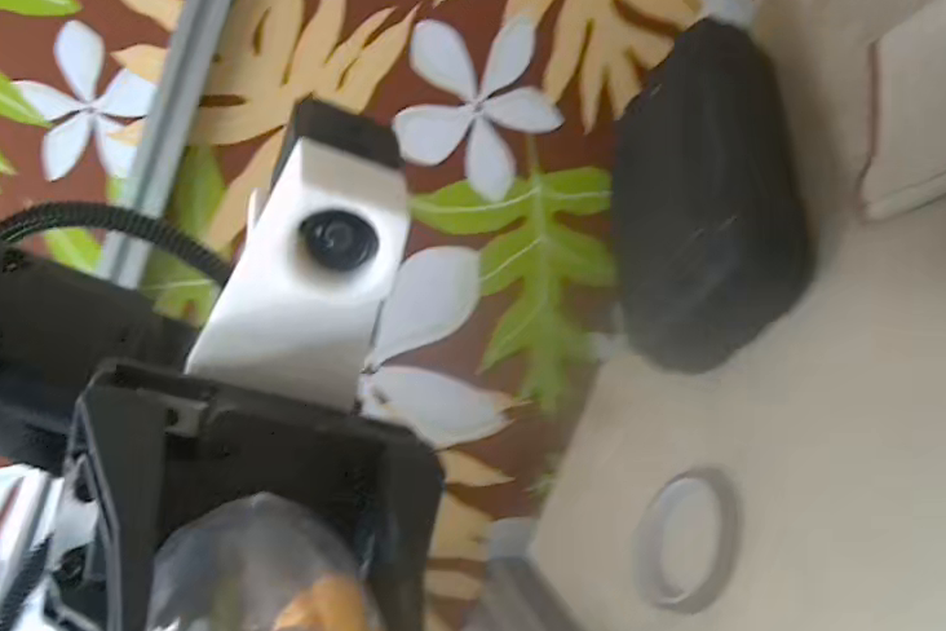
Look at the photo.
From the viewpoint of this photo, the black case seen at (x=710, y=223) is 57.6 cm away.
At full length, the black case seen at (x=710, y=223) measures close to 24.7 cm.
